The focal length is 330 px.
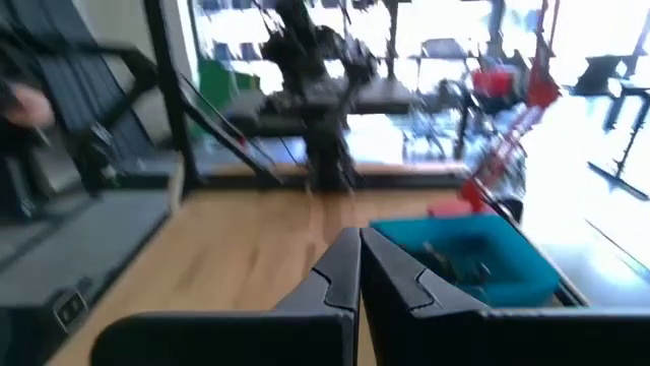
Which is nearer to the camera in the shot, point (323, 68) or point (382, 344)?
point (382, 344)

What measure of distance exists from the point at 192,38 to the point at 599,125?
4354 mm

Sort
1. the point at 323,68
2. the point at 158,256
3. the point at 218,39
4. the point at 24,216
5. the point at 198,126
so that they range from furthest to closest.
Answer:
the point at 218,39, the point at 24,216, the point at 198,126, the point at 158,256, the point at 323,68

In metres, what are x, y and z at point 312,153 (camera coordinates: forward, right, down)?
(0.840, -0.050, -0.078)

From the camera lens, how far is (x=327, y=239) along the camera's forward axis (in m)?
0.67

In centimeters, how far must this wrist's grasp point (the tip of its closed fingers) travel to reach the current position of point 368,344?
40.0

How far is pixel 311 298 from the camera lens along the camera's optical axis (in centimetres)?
6.2

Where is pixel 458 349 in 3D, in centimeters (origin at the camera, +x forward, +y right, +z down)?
(4.3, 1.7, 2.2)

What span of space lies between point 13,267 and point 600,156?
4.68m

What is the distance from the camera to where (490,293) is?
0.44 metres

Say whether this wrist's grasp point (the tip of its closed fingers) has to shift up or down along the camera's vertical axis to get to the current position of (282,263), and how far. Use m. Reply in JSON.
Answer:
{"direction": "down", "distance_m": 0.129}

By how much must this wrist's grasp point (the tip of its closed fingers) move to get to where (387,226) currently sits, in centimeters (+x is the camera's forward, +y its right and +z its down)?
(49.4, 9.1, 6.0)

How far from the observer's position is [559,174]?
120.09 inches

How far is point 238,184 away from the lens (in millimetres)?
876

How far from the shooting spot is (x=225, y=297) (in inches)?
20.94

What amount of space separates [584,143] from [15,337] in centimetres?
429.3

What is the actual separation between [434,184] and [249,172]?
510 millimetres

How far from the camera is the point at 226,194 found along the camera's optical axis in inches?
33.54

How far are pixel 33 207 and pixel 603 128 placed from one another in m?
5.28

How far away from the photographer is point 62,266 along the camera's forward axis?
180.6 cm

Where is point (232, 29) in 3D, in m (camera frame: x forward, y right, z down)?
(3.480, -1.062, -1.631)

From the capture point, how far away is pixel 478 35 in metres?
3.20

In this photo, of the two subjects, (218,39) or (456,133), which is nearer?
(456,133)

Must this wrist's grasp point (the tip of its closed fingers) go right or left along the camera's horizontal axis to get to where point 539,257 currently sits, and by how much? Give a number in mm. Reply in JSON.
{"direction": "right", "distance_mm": 311}

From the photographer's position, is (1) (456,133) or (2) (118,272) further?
(1) (456,133)

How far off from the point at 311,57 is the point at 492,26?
10.910 ft

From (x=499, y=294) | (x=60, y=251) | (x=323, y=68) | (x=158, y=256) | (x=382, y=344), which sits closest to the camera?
(x=382, y=344)
